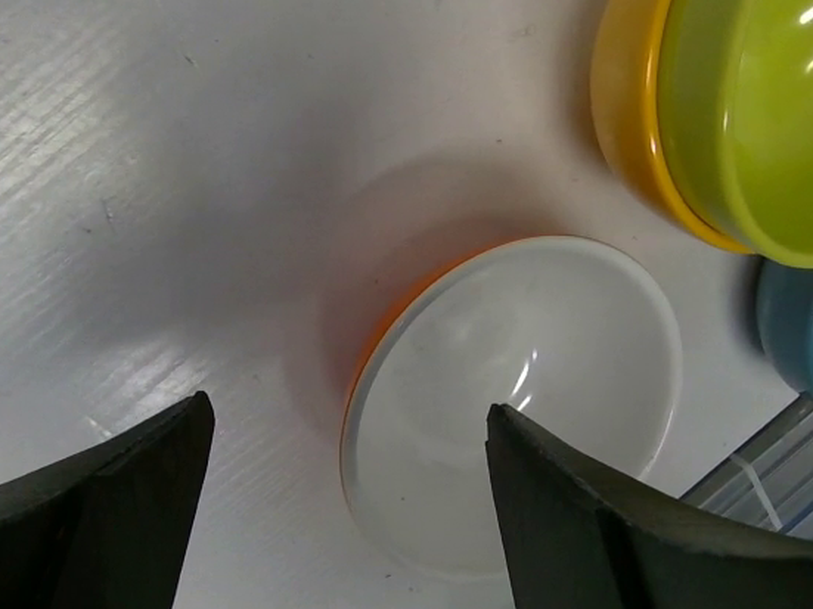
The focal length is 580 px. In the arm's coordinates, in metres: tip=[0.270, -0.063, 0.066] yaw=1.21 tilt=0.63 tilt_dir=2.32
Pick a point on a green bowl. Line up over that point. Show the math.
Green bowl: at (751, 72)
Spot straight below the gripper: (303, 344)
Offset right in the picture ≈ 0.139 m
Offset up in the picture ≈ 0.090 m
Picture right, in the arm's axes = (cos(yaw), sin(yaw)) = (cos(1.21), sin(1.21)) = (0.353, 0.936)
Picture up, in the arm's axes = (-sin(yaw), cos(yaw)) = (-0.936, 0.353)
Move = offset right × picture right + offset up × picture up = 0.139 × (0.353, 0.936) + 0.090 × (-0.936, 0.353) = (-0.035, 0.162) m
Goal = tip + move = (0.270, -0.063) + (-0.035, 0.162) = (0.235, 0.099) m
Distance to move = √((-0.035)² + 0.162²) = 0.166 m
Lined up to begin with (within 0.02 m)? 0.166 ≥ 0.02, so no
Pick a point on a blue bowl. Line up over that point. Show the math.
Blue bowl: at (801, 304)
Spot straight below the gripper: (303, 344)
Offset right in the picture ≈ 0.191 m
Offset up in the picture ≈ 0.010 m
Picture right, in the arm's axes = (cos(yaw), sin(yaw)) = (cos(1.21), sin(1.21)) = (0.353, 0.936)
Picture up, in the arm's axes = (-sin(yaw), cos(yaw)) = (-0.936, 0.353)
Move = offset right × picture right + offset up × picture up = 0.191 × (0.353, 0.936) + 0.010 × (-0.936, 0.353) = (0.058, 0.182) m
Goal = tip + move = (0.270, -0.063) + (0.058, 0.182) = (0.328, 0.119) m
Distance to move = √(0.058² + 0.182²) = 0.191 m
Lined up to begin with (within 0.02 m)? 0.191 ≥ 0.02, so no
